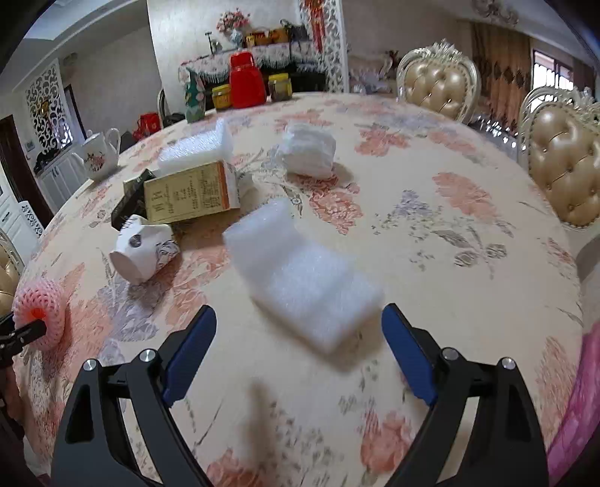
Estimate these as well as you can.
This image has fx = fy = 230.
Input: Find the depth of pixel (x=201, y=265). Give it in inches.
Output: It's 7.9 in away.
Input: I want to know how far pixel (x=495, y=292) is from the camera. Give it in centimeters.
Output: 13.9 cm, roughly.
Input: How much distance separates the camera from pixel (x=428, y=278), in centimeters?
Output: Depth: 16.2 cm.
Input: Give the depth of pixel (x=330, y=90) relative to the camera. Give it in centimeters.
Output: The camera is 218.2 cm from pixel (x=330, y=90).
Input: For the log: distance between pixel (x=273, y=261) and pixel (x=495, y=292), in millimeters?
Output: About 184 mm, straight-line.
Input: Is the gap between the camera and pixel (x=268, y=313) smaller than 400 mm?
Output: yes
